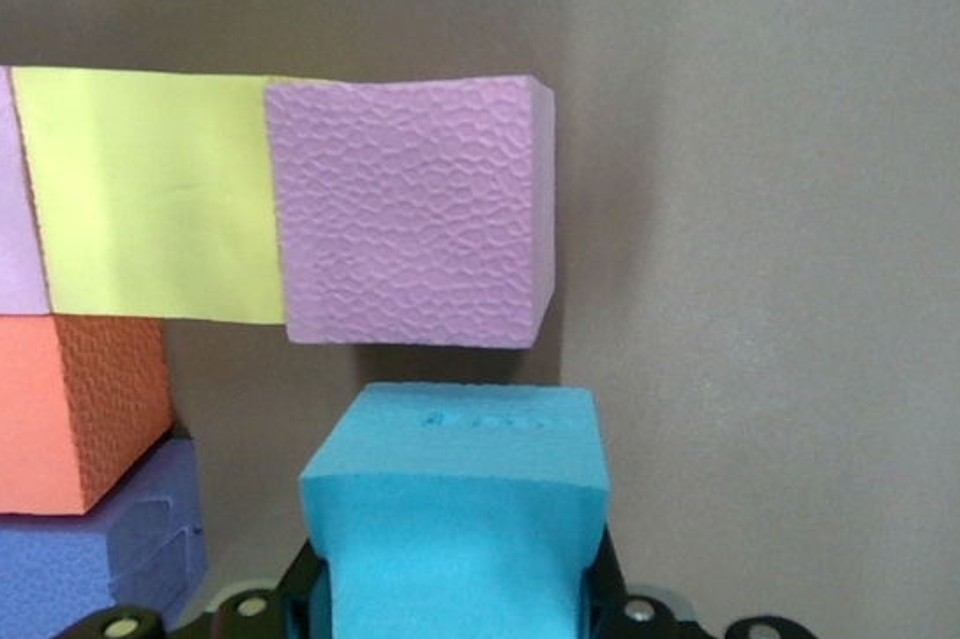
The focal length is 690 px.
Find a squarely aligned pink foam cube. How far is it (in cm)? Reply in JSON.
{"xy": [417, 186], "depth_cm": 14.8}
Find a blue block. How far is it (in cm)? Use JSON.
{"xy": [456, 498], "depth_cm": 12.9}
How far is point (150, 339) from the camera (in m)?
0.23
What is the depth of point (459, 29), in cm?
19.8
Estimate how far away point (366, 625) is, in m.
0.14
